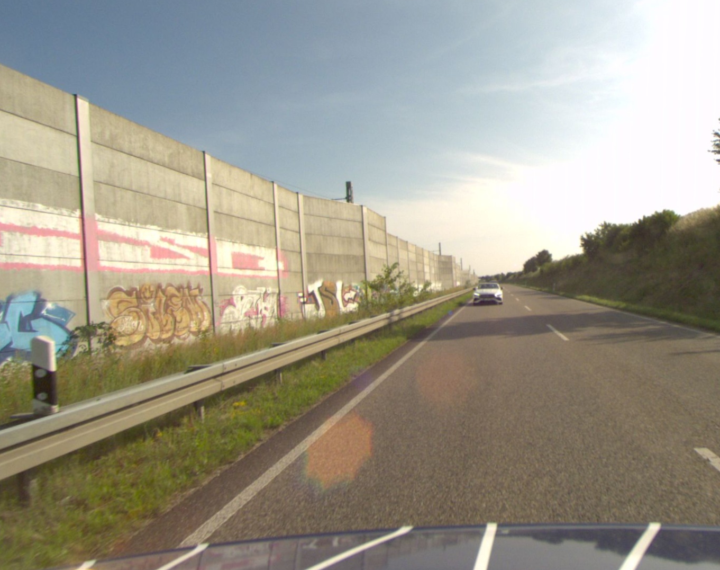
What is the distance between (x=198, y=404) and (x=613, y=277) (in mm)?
40470

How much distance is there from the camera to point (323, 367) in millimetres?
9859

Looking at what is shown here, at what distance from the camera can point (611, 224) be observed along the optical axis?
5613 centimetres

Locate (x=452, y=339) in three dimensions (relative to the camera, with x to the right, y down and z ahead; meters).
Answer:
(2.77, 1.57, 13.74)

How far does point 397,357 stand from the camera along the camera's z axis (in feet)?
36.0

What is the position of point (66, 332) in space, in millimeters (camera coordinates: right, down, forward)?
(-6438, 1116, 13573)

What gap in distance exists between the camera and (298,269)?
25.5 m

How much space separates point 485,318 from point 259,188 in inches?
437

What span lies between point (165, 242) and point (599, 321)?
14.4 metres

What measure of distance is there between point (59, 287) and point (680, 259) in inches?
1153

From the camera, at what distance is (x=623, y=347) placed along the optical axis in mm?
9808

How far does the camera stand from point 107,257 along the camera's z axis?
14.8 meters

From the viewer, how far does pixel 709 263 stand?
846 inches

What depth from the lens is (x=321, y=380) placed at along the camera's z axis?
866 centimetres

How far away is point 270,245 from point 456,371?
15.5 meters

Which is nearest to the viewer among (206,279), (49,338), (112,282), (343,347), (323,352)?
(323,352)

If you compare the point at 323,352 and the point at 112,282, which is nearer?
the point at 323,352

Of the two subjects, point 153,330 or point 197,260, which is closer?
point 153,330

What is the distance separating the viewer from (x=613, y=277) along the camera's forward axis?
3789cm

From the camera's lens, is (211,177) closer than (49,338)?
No

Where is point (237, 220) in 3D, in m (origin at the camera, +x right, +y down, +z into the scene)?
(-4.31, -2.52, 20.74)

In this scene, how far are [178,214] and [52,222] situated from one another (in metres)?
4.32

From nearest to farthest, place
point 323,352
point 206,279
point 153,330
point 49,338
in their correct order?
point 323,352 < point 49,338 < point 153,330 < point 206,279
